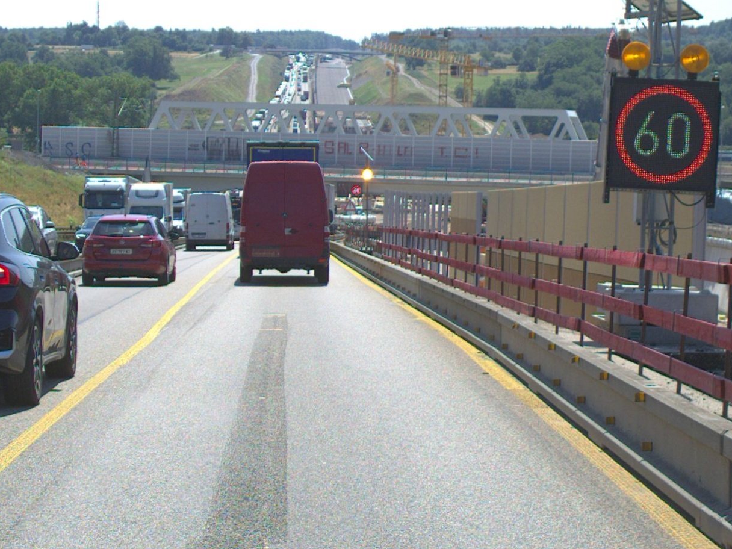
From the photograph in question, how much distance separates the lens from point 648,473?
39.9ft

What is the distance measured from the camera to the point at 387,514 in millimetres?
10337

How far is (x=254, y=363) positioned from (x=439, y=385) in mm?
2829

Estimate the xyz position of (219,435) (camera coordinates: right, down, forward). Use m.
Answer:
(-0.98, 1.07, 13.85)

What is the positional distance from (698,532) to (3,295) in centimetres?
626

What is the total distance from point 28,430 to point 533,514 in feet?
15.5

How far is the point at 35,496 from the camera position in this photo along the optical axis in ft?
35.3

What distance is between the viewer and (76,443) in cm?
1315

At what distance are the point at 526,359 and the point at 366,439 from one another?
619 cm

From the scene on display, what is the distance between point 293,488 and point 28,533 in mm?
2070

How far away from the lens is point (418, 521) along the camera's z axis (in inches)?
396

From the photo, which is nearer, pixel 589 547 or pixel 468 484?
pixel 589 547

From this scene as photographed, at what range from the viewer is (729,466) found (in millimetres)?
9946

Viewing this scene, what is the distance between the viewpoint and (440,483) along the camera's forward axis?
38.2 feet

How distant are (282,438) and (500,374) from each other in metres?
5.94

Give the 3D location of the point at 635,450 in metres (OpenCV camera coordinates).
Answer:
(1.64, 1.06, 12.59)

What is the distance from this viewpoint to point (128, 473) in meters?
11.9

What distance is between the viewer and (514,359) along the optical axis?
21034 mm

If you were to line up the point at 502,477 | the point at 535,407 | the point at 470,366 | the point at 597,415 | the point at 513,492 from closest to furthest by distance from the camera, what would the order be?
the point at 513,492
the point at 502,477
the point at 597,415
the point at 535,407
the point at 470,366

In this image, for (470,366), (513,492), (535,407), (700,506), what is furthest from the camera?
(470,366)

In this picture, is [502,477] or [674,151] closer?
[502,477]

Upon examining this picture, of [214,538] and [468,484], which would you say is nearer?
[214,538]

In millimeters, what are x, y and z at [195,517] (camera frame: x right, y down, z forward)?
(-840, 1191, 10166)
